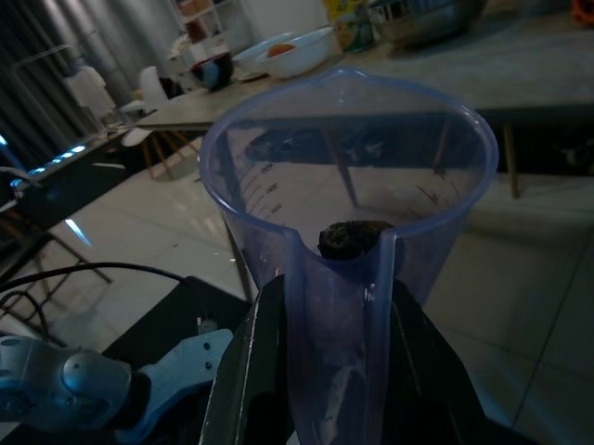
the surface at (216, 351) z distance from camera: 13.0 inches
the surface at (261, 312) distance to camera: 3.0 inches
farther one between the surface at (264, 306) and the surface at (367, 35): the surface at (367, 35)
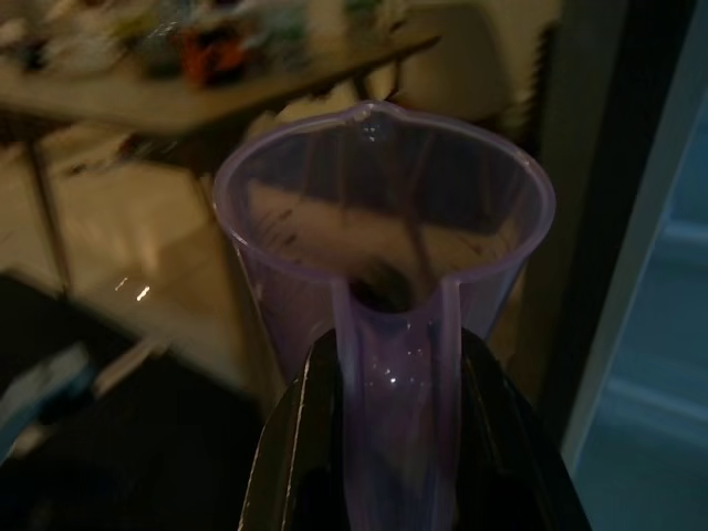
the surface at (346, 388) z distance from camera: 3.2 inches
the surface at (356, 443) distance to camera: 3.4 inches
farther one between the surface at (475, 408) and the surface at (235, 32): the surface at (235, 32)
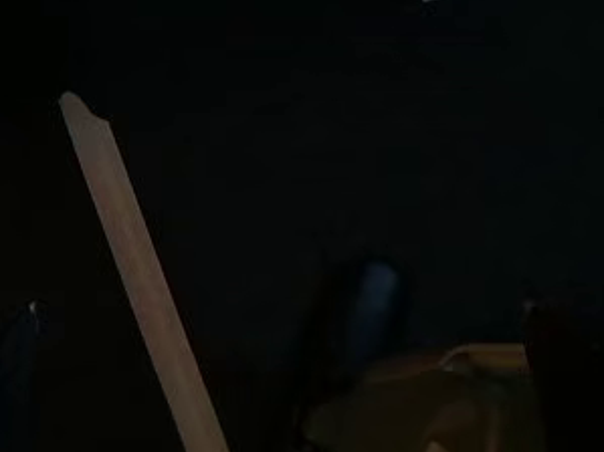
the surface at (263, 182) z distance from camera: 27.9 inches
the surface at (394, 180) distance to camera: 28.5 inches
